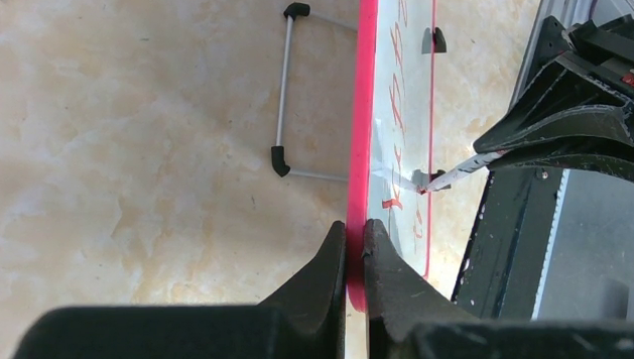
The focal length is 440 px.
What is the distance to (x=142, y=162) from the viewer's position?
1.052 feet

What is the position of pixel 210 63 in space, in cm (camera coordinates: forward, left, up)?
(35.3, 8.4, 9.2)

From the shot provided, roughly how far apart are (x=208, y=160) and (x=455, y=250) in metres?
0.267

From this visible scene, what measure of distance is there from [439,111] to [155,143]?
290 mm

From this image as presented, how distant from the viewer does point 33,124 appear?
0.966 feet

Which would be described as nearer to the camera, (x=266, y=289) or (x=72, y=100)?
(x=72, y=100)

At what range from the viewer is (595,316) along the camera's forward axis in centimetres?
54.4

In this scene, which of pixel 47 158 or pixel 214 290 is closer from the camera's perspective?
pixel 47 158

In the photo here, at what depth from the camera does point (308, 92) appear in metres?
0.390

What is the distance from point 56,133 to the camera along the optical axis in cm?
29.9

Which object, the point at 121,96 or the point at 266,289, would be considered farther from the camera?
the point at 266,289

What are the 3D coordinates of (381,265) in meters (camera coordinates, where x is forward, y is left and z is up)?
(0.101, -0.015, -0.020)

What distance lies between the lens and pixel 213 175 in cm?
34.2

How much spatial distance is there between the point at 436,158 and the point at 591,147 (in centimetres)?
21.6

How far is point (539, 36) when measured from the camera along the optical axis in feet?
1.866

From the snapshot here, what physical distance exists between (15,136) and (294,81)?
0.204m

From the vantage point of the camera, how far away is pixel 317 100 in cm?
39.3
